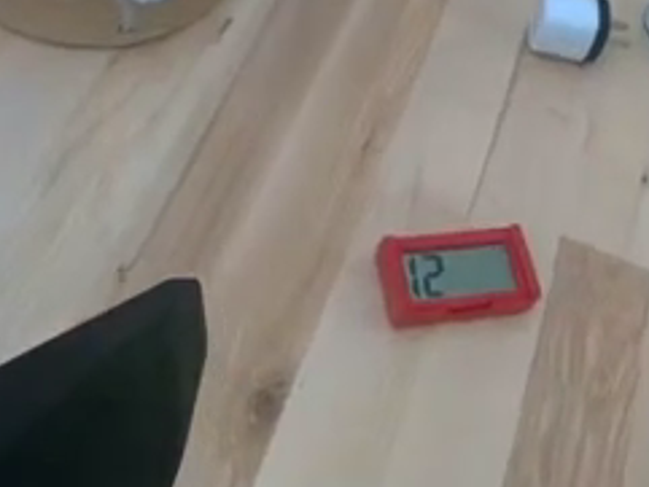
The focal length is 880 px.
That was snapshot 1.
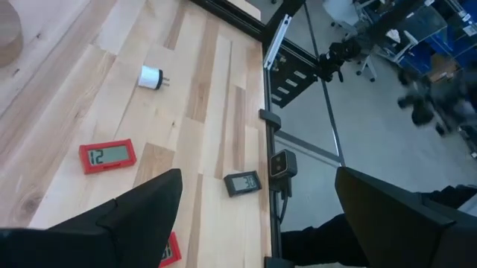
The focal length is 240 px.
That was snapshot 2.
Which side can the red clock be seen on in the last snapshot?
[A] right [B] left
B
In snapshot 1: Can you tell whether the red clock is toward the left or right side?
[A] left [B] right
B
